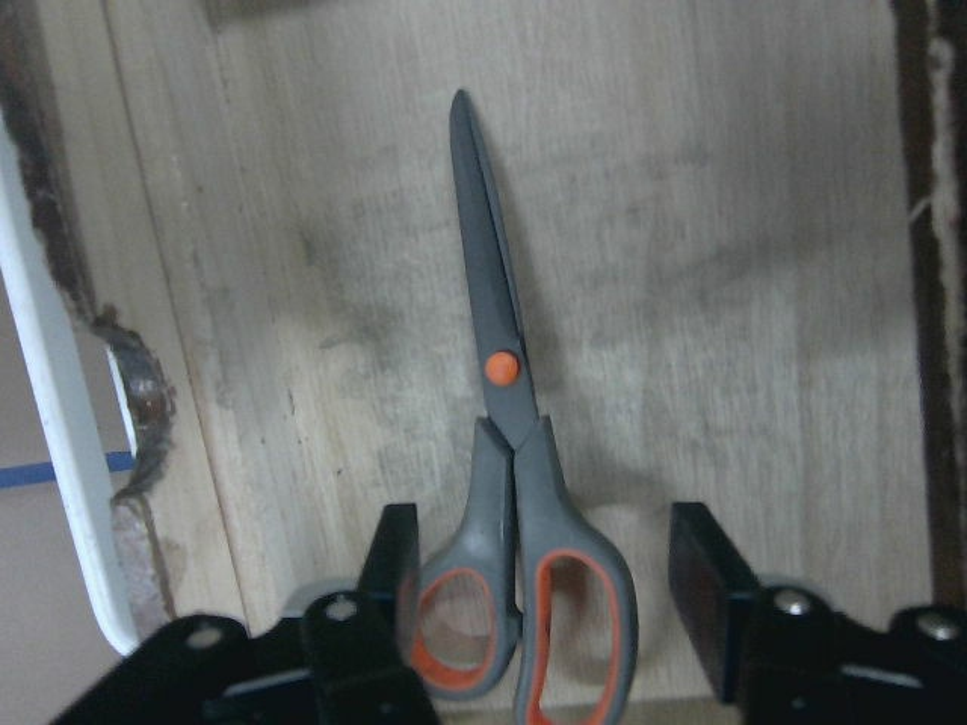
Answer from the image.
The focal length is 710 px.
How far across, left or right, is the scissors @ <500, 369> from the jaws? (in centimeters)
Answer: left 1.1 cm
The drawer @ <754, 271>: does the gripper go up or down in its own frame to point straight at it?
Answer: up
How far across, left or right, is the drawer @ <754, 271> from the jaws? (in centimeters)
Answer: right 6.4 cm
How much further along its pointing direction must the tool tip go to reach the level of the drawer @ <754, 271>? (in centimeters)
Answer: 6.5 cm
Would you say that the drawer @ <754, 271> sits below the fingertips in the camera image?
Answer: no
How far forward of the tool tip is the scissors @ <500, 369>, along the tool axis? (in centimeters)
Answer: 5.5 cm
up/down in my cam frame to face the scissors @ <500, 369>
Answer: up
